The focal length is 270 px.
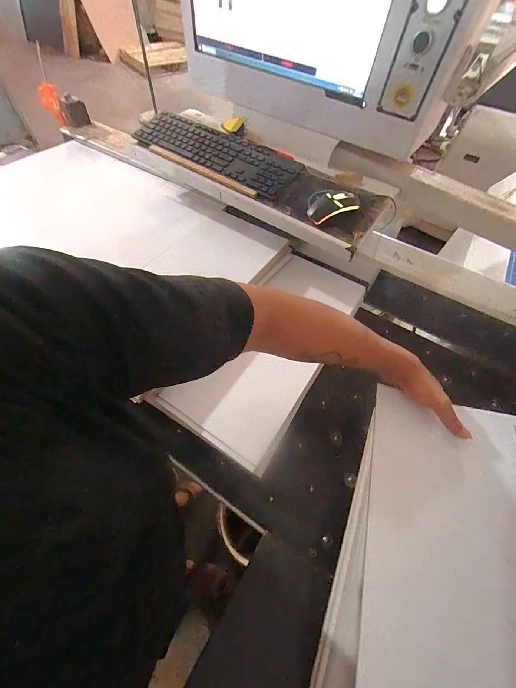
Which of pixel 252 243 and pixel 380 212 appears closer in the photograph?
pixel 380 212

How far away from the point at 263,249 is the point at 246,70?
382mm

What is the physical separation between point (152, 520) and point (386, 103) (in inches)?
32.72

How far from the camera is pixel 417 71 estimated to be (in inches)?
18.20

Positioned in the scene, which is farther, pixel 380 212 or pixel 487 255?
pixel 487 255

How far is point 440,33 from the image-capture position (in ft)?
1.359

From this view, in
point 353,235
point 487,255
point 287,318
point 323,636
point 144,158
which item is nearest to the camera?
point 287,318

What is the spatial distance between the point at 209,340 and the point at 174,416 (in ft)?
0.782

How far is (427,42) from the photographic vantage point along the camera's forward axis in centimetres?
42.5

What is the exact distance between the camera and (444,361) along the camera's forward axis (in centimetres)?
67.6

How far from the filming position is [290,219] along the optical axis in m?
0.557

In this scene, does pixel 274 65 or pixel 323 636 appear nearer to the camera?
pixel 323 636

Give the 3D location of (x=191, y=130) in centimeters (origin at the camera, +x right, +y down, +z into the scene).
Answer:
(-15.6, -50.3, 64.0)

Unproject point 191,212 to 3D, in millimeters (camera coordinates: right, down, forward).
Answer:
(-169, -331, 686)

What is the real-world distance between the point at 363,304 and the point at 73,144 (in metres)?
0.986

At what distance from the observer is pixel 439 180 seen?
0.606 meters

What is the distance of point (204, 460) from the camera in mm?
470

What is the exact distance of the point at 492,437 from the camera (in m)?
0.397

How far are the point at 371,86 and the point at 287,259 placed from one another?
1.141ft

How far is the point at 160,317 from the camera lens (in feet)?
0.806

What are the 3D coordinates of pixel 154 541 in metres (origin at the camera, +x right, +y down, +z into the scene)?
(-0.148, 0.282, 0.387)

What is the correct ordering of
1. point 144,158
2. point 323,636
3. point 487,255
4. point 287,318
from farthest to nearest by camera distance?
point 487,255 → point 144,158 → point 323,636 → point 287,318

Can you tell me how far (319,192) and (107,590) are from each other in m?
0.755
